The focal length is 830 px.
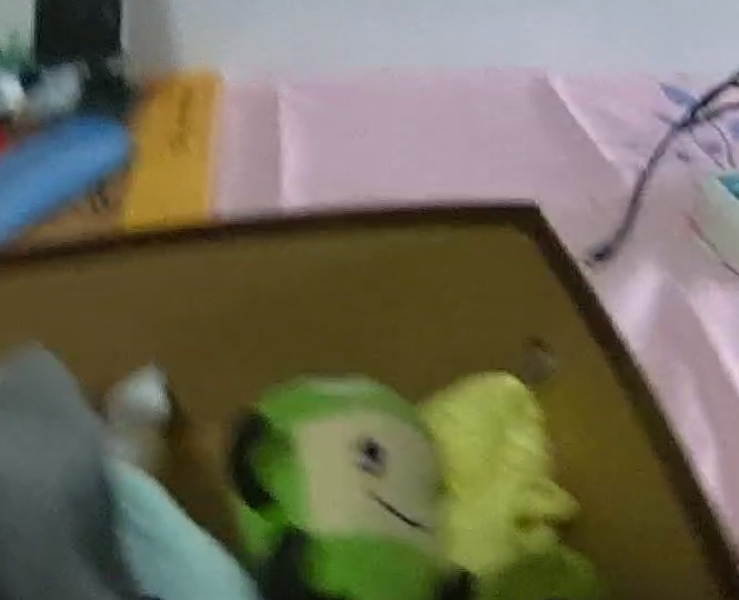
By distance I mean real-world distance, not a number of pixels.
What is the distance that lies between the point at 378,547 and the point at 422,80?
0.514 metres

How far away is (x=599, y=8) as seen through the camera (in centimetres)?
68.4

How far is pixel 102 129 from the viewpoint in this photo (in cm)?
54.8

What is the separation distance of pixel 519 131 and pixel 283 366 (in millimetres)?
347

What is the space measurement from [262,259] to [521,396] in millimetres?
119

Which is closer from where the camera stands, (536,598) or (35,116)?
(536,598)

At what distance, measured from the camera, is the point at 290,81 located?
0.687 m

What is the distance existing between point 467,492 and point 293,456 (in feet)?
0.217

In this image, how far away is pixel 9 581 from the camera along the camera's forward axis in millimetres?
195

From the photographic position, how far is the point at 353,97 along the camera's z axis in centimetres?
66.5

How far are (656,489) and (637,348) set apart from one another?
20.3cm

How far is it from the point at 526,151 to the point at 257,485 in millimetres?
407

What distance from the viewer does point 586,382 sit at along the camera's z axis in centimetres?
28.7

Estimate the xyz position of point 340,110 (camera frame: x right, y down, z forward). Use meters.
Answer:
(-0.023, -0.150, 0.642)

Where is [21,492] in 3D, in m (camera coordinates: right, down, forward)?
(-0.093, 0.049, 0.204)

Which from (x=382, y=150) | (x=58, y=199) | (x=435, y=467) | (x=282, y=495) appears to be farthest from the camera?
(x=382, y=150)

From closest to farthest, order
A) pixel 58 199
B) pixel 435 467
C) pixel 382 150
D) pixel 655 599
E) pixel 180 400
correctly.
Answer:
pixel 655 599 → pixel 435 467 → pixel 180 400 → pixel 58 199 → pixel 382 150

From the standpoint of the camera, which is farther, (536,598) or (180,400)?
(180,400)

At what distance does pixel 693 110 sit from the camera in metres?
0.676

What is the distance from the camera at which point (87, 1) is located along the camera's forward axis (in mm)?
574

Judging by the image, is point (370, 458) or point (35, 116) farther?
point (35, 116)

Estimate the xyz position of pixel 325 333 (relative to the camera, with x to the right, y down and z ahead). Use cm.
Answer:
(-1.9, 1.4, 35.1)

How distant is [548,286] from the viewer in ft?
1.048
